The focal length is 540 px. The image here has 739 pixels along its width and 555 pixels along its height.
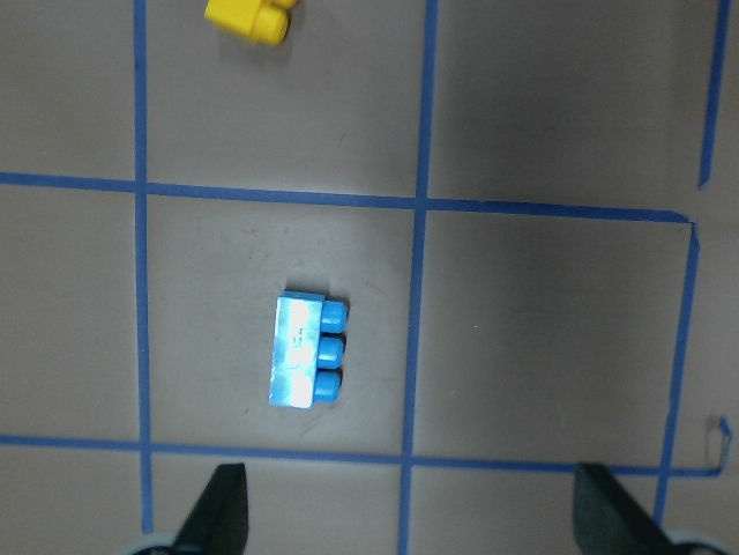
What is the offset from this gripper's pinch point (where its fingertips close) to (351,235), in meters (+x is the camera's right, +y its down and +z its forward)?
(-0.031, -0.096, 0.305)

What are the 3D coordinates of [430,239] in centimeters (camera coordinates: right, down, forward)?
(5.0, -3.5, 46.6)

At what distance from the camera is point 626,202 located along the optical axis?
18.15 inches

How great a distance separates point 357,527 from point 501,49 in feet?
1.465

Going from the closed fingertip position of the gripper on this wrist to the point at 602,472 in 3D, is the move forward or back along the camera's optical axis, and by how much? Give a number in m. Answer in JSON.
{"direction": "back", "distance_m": 0.022}

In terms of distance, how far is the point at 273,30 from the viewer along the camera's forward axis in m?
0.417

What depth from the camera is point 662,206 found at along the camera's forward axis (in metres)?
0.461

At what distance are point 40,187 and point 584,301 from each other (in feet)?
1.586

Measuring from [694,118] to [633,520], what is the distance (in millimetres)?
440

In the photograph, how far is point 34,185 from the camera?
0.459m

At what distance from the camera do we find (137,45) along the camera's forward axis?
0.442 m

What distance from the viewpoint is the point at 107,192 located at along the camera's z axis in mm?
460

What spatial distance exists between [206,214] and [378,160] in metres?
0.156

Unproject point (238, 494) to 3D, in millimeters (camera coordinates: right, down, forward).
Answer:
(-34, 55, 137)

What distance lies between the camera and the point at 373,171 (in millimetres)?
457

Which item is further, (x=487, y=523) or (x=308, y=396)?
(x=487, y=523)

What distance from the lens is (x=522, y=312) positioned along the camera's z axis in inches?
18.73

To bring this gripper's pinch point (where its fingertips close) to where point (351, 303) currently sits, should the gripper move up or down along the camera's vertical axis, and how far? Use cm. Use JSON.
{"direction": "up", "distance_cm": 3.6}

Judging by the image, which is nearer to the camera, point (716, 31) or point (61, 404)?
point (716, 31)

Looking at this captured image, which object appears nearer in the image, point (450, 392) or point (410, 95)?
point (410, 95)

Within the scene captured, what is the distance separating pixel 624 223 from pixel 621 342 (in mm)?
106

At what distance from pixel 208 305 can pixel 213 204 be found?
90 mm

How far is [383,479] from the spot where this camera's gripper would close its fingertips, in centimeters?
36.3

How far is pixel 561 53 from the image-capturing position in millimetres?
442

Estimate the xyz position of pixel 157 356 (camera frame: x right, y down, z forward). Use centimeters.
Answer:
(-19.3, 6.9, 48.2)
